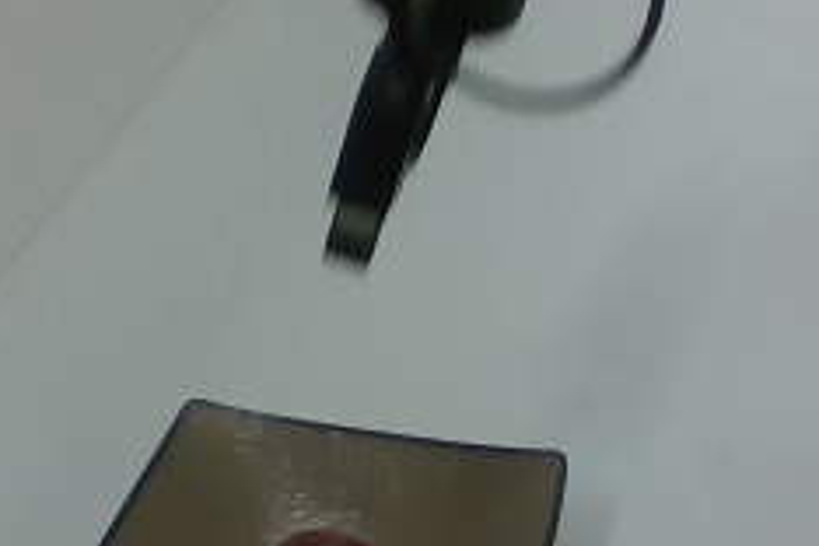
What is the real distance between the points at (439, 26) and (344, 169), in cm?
7.0
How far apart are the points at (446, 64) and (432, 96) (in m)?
0.015
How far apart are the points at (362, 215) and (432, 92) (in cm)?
6.0
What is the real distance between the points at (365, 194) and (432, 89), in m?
0.057
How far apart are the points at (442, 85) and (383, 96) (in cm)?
4.9
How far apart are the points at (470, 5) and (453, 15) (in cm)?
0.8
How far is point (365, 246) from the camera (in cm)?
93.8
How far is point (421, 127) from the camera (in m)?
0.909
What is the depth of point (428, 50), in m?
0.885
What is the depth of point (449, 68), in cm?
90.9
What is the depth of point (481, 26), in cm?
88.1
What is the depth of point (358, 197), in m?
0.894
